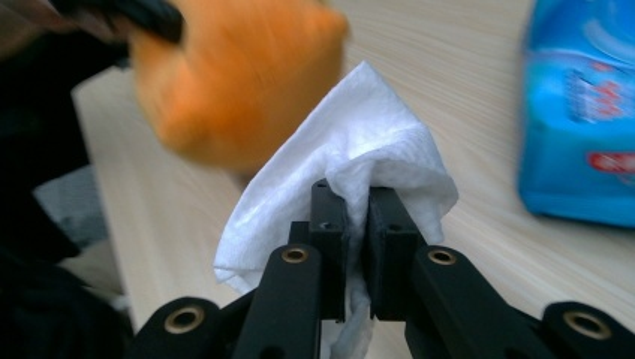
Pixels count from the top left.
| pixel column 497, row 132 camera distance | 24 centimeters |
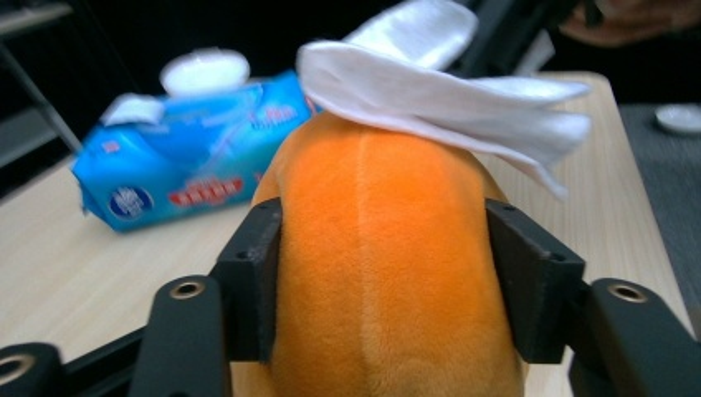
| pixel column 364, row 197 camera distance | 8 centimeters |
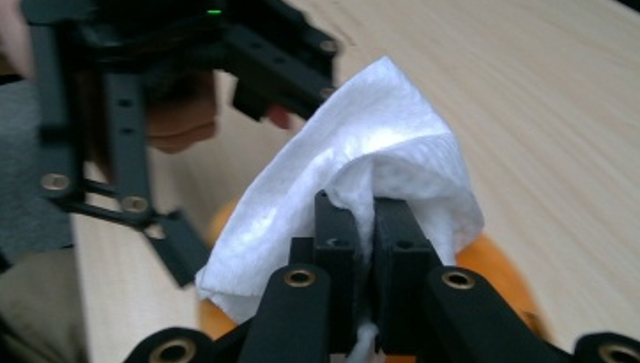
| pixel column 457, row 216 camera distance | 10 centimeters |
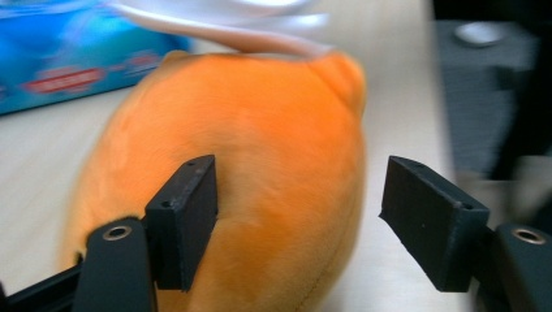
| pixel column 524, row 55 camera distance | 128 centimeters |
